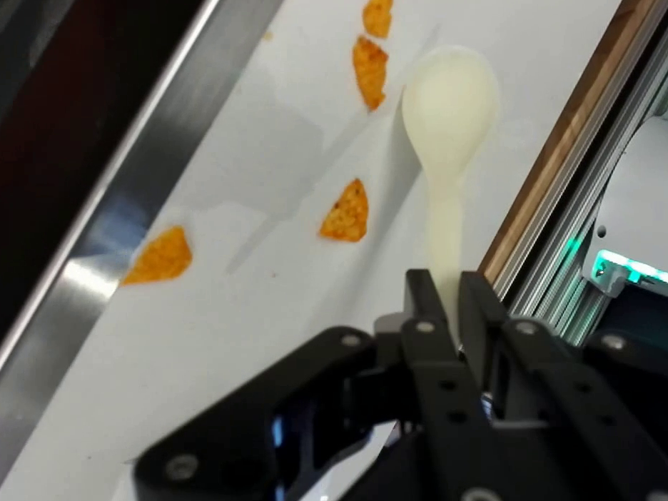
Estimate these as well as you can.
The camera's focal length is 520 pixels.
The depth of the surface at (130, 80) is 13.7 cm.
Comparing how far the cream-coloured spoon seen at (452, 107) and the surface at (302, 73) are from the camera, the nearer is the surface at (302, 73).
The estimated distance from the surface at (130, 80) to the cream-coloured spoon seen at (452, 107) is 11.2 cm.
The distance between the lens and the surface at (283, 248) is 18.5 cm.
